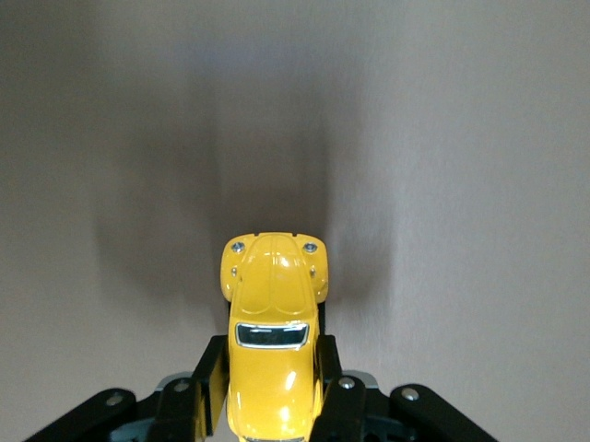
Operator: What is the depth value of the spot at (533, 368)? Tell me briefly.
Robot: The depth is 17.9 centimetres.
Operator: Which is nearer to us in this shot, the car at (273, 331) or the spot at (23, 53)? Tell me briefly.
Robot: The car at (273, 331), it seems.
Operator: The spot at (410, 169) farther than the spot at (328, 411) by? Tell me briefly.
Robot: Approximately 6.9 centimetres.
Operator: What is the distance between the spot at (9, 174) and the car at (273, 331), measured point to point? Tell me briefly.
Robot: Around 14.9 centimetres.
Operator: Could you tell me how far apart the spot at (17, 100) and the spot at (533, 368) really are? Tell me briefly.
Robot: Just about 28.2 centimetres.
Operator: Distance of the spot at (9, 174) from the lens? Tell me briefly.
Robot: 16.9 centimetres or so.
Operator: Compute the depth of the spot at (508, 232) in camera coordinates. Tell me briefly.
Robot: Estimated at 16.9 centimetres.
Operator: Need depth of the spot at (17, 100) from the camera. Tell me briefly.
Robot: The camera is 16.4 centimetres from the spot at (17, 100).
